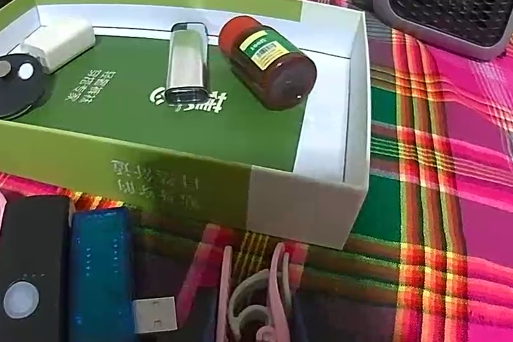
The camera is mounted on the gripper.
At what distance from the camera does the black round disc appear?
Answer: 17.5 cm, roughly.
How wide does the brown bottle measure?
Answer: I'd put it at 3.0 cm.
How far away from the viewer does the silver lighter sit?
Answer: Around 21.3 cm.
